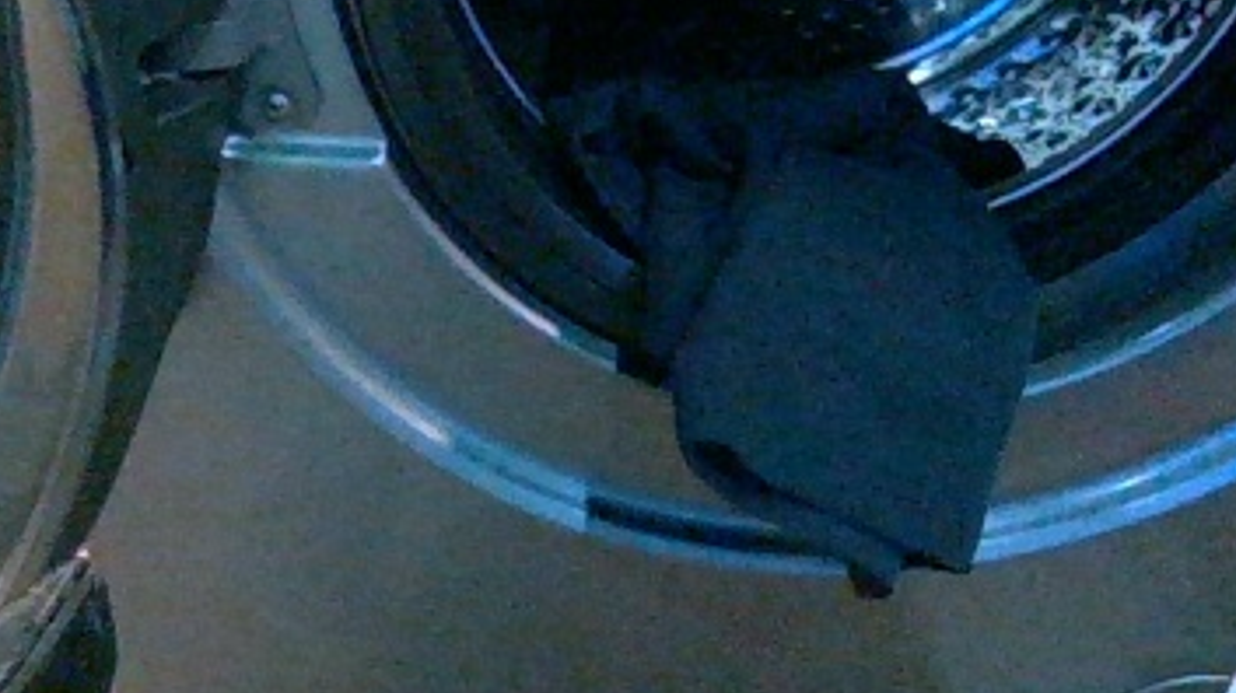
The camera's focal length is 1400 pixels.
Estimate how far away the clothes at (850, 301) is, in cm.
55.9
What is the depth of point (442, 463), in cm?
54.3
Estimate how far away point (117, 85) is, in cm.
36.5
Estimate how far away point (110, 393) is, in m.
0.401
